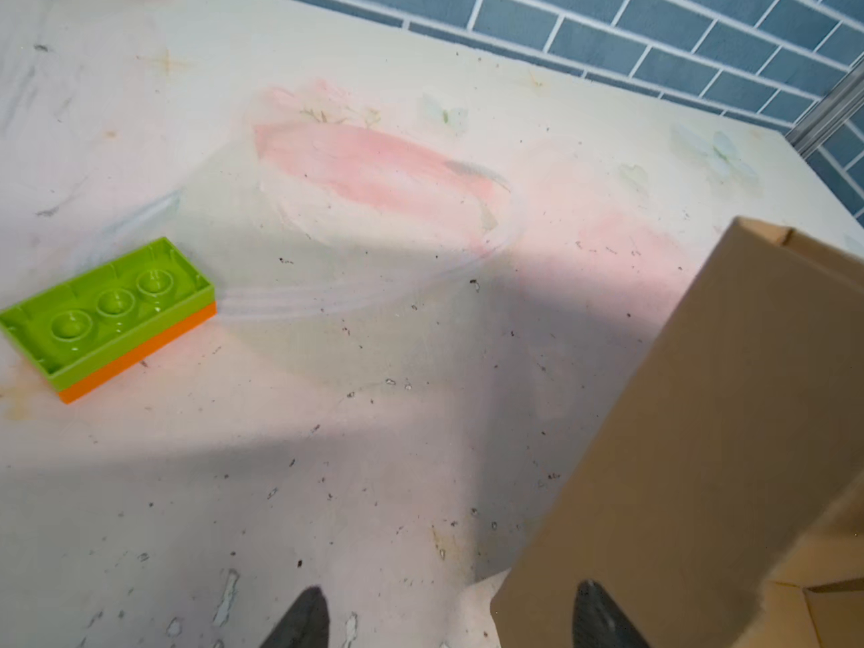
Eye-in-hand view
Prompt: Annotating this image, I draw a line starting at the orange underside and ending at the gripper. Does it head right or left? Answer in JSON.
Response: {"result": "right"}

Prompt: If the orange underside were slid sideways to the nearer side edge of the photo, which edge would it reach, left or right? Answer in JSON.
Response: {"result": "left"}

